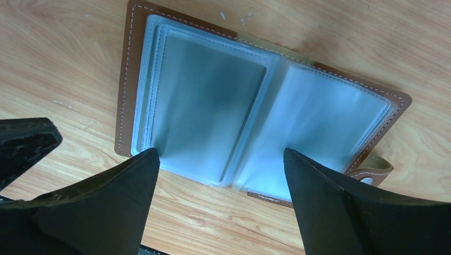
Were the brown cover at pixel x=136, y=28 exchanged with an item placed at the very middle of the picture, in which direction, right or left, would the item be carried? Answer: left
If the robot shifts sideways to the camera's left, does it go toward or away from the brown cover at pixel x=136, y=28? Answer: toward
